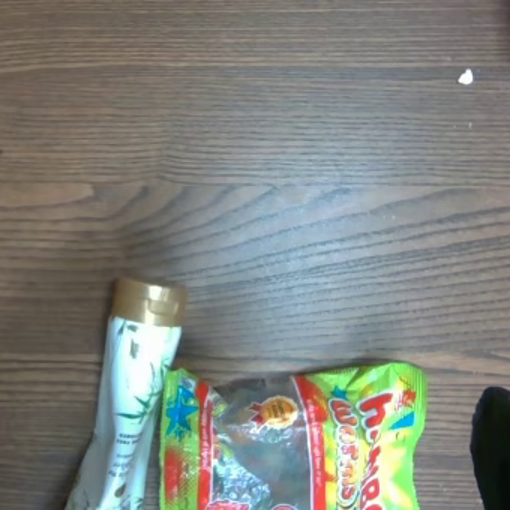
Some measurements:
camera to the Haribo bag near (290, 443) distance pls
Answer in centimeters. 30.6 centimeters.
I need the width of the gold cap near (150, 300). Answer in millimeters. 26 millimeters.
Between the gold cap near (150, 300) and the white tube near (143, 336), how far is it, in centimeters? 2.2 centimeters.
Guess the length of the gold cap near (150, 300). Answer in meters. 0.045 meters.
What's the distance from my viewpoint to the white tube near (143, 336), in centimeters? 29.9 centimeters.
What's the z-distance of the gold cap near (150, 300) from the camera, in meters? 0.303 meters.
